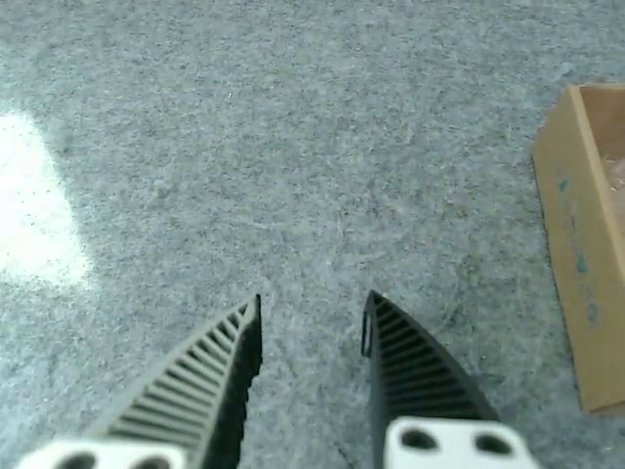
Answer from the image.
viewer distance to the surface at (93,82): 27.9 centimeters
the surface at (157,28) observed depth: 30.3 centimeters
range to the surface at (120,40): 29.9 centimeters
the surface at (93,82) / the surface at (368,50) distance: 17.5 centimeters
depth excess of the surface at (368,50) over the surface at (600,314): 11.0 centimeters
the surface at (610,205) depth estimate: 17.0 centimeters
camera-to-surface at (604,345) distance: 16.3 centimeters
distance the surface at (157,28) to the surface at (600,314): 30.7 centimeters
